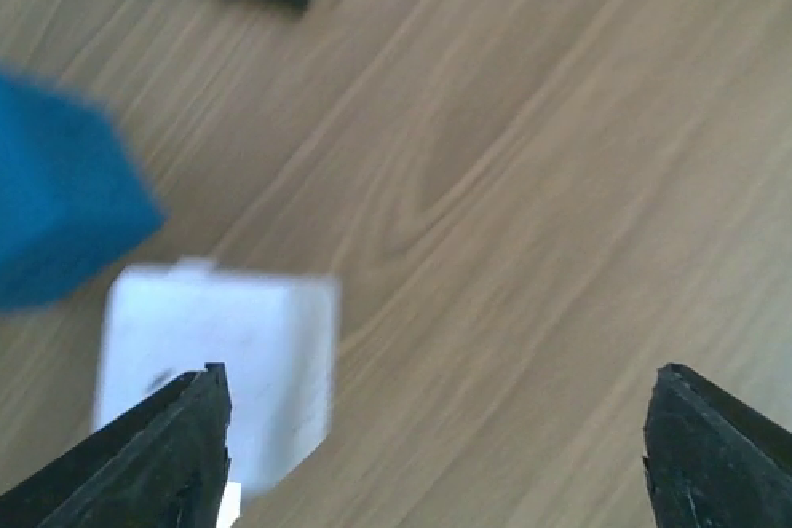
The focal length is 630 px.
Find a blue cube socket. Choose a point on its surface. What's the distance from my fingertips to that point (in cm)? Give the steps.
Where the fingertips would meet: at (435, 408), depth ≈ 9.5 cm
Blue cube socket: at (37, 200), depth ≈ 18.4 cm
Forward = object depth - fingertip depth = 18.4 - 9.5 = 8.9 cm
Right of the fingertips ≈ -11.7 cm
Down from the fingertips ≈ -2.9 cm
Total distance = √(forward² + right² + down²) = √(8.9² + (-11.7)² + (-2.9)²) = 15.0 cm
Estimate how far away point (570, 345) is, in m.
0.216
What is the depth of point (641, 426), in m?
0.209
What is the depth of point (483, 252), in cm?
22.4
